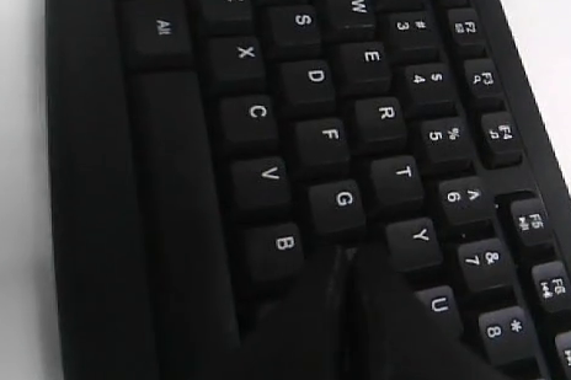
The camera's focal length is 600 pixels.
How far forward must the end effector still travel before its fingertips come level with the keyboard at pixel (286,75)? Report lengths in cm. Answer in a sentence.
The axial distance from the jaws to the keyboard at pixel (286,75) is 7 centimetres.
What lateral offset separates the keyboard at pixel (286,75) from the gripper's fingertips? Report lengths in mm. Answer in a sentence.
The side-to-side move that centers the gripper on the keyboard at pixel (286,75) is 17 millimetres left.
